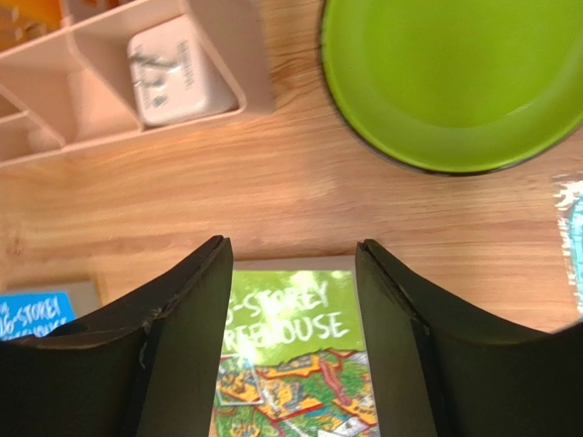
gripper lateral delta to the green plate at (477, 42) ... 4 inches to the right
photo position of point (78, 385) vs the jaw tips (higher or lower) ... lower
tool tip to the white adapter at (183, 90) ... 6 inches
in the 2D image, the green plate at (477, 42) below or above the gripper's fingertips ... above
